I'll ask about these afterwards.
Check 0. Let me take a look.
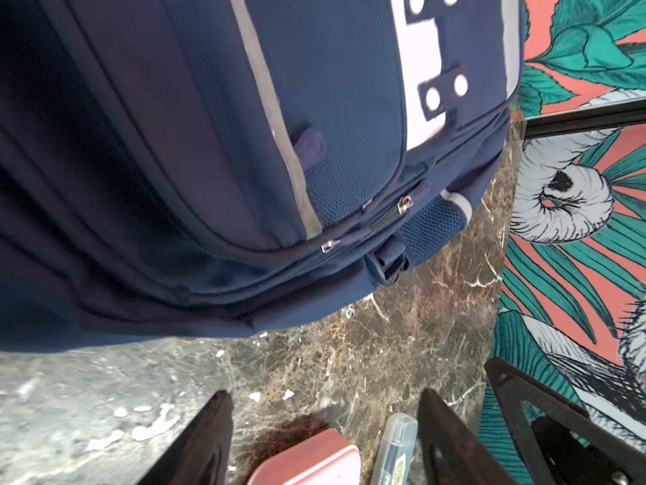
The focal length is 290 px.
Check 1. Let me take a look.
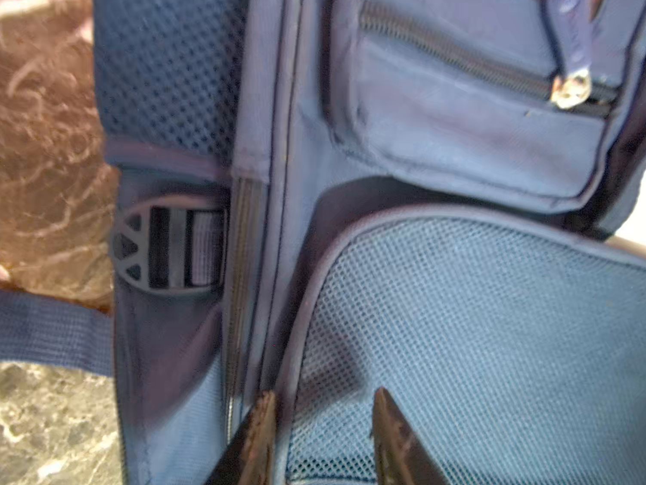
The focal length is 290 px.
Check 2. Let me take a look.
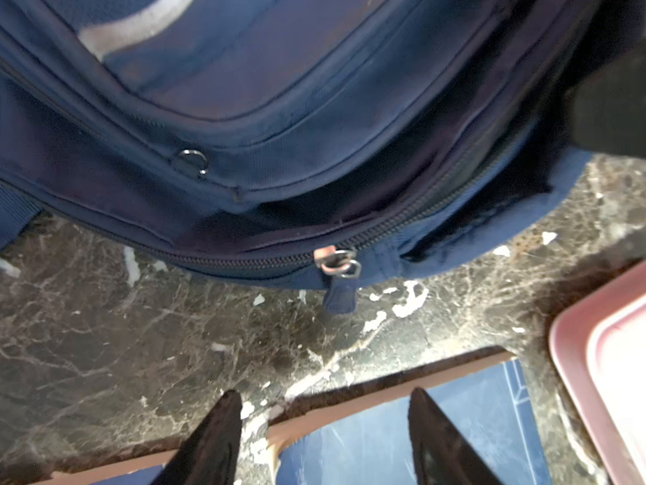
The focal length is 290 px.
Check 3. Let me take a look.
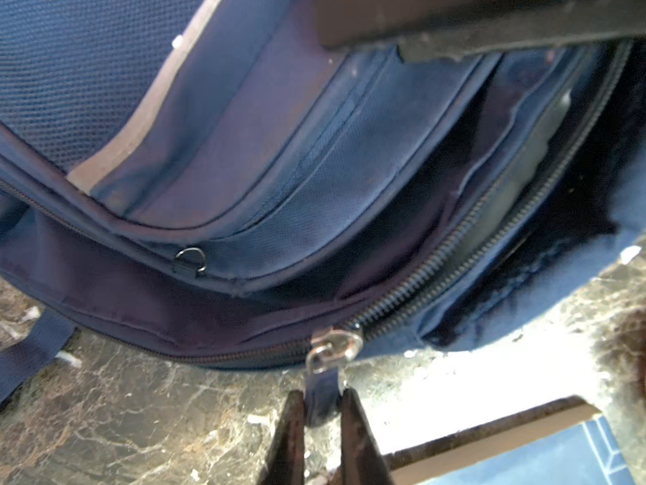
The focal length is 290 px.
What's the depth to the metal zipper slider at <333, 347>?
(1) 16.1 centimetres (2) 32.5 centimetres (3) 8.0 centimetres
3

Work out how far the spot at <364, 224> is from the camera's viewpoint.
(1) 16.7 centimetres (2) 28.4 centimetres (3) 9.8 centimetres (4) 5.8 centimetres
3

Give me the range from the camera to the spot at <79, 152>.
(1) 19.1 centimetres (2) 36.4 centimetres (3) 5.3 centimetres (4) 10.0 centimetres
4

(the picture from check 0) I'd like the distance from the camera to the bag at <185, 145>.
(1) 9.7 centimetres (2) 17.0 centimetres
1

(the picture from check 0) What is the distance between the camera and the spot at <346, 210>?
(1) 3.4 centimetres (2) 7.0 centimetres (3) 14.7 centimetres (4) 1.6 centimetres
3

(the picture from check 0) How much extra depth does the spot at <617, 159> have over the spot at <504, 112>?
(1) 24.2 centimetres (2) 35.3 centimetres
1

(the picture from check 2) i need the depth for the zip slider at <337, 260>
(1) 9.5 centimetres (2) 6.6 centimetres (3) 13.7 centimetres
1

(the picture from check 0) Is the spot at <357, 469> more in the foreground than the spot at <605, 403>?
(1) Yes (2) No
1

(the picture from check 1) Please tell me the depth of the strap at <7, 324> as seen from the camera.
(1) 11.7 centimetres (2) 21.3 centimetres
1

